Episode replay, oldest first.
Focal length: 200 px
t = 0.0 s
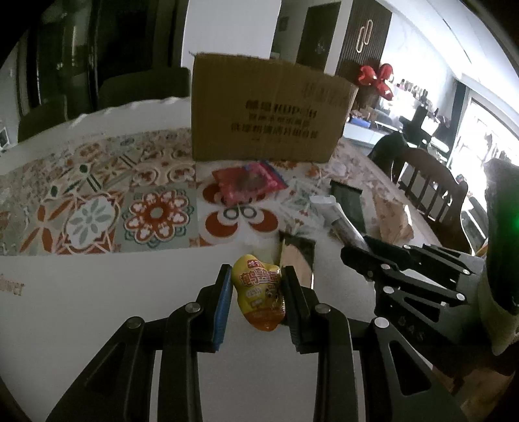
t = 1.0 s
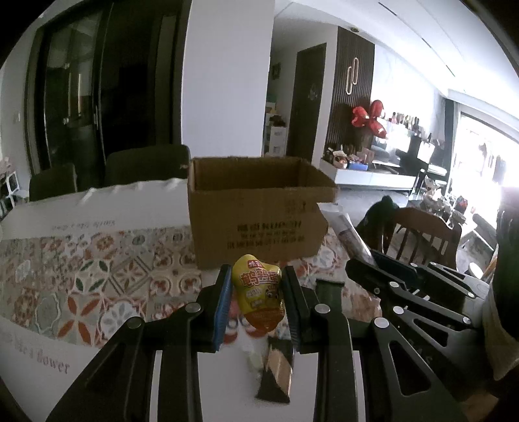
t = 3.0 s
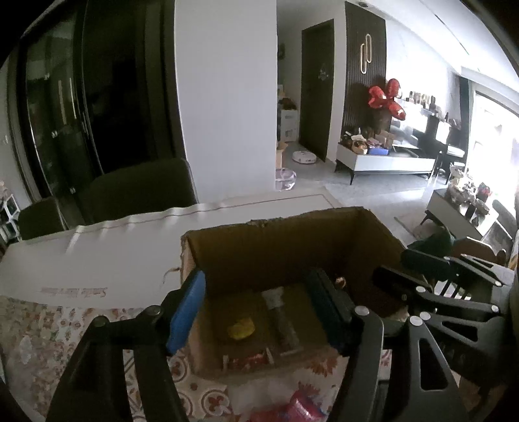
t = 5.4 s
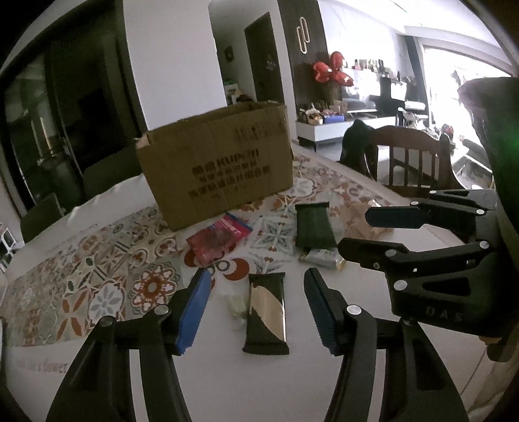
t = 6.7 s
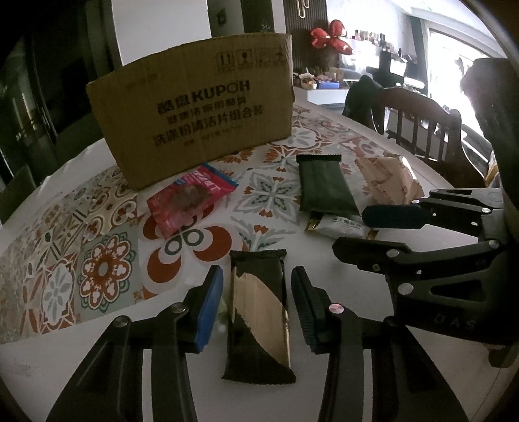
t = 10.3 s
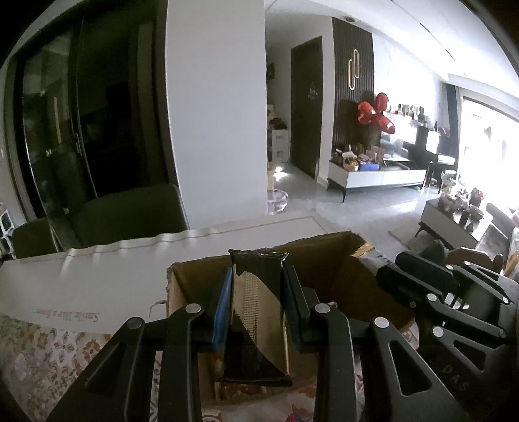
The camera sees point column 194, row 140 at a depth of 107.0cm.
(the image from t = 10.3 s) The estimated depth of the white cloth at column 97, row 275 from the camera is 35.9cm.
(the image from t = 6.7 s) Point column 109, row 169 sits 27.9cm from the camera.
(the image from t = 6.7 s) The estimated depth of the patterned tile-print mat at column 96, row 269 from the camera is 14.5cm.
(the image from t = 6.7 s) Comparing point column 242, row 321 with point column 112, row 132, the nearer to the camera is point column 242, row 321.
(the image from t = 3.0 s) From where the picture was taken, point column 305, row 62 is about 234.0cm away.
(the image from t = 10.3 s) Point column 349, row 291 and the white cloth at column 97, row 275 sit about 53.7cm from each other.
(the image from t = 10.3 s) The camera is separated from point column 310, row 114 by 247.9cm.
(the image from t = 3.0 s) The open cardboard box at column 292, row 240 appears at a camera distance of 24.1cm.
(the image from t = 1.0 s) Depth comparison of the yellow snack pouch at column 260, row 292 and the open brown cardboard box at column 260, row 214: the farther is the open brown cardboard box.
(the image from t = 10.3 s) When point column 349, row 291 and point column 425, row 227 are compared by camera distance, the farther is point column 425, row 227.
